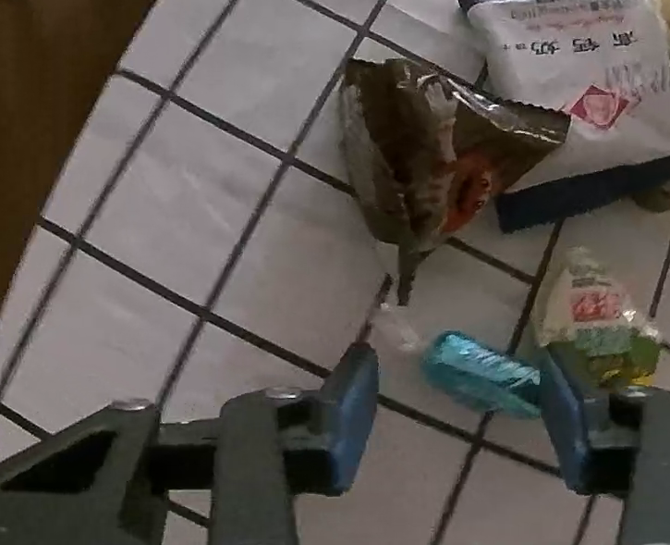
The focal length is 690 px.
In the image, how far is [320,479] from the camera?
0.325 ft

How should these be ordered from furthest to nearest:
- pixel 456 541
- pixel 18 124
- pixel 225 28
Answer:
pixel 18 124 → pixel 225 28 → pixel 456 541

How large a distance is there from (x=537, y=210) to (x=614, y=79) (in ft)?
0.148

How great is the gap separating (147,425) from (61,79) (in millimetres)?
1011

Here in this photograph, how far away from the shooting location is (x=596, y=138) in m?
0.180

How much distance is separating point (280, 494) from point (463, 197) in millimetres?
109

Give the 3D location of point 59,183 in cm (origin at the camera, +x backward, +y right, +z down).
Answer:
(-18.0, -7.7, -2.2)

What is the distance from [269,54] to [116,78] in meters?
0.046

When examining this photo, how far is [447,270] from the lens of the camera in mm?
190

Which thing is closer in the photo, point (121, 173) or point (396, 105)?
point (396, 105)

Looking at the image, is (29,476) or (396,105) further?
(396,105)

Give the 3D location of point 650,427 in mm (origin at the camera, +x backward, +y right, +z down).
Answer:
(-86, 42, 22)

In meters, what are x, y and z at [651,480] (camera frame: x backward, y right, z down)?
(-0.073, 0.036, 0.025)

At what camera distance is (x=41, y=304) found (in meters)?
0.172

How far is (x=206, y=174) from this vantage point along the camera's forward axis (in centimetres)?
18.7

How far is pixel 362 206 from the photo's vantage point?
180 millimetres

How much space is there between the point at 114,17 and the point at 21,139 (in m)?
0.241

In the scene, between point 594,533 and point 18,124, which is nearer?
point 594,533

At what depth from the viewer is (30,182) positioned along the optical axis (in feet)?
3.064

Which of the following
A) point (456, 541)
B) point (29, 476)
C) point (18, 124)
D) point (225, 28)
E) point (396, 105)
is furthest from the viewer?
point (18, 124)

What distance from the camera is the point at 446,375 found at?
0.177 meters

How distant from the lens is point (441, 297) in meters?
0.188
